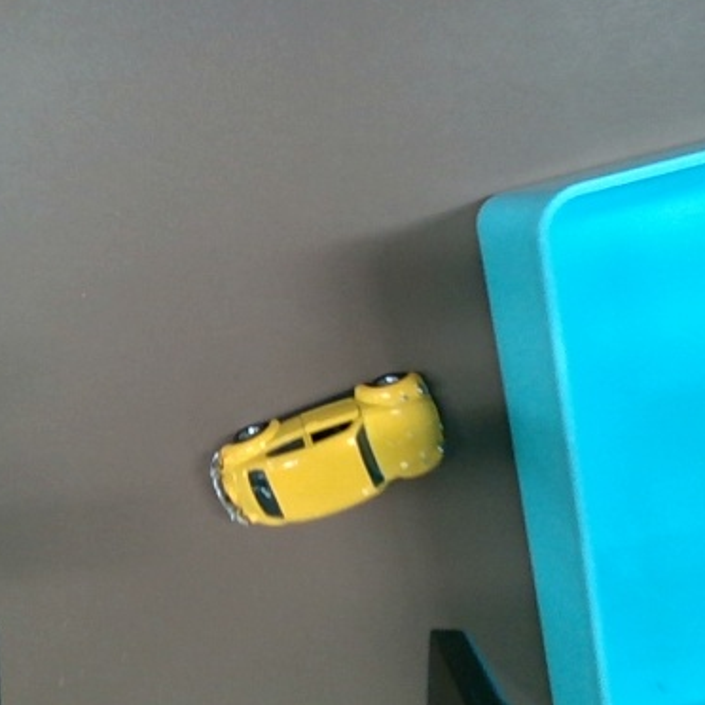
The yellow beetle car lies ahead of the gripper tips, along the gripper axis, by 6 in.
The distance from the camera to the turquoise bin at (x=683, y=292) is 13 in.
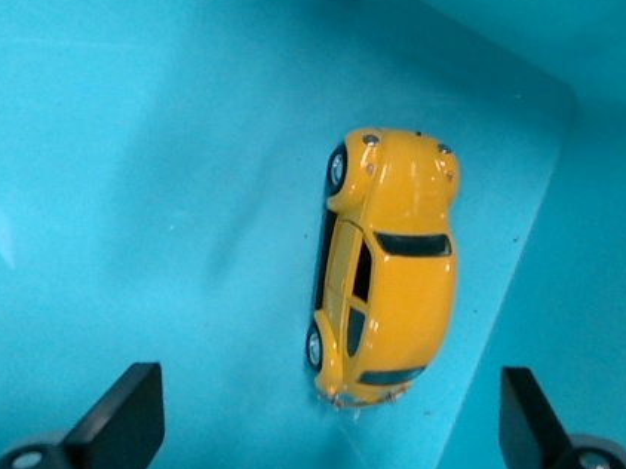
The distance from the camera to the yellow beetle car is 8 in.
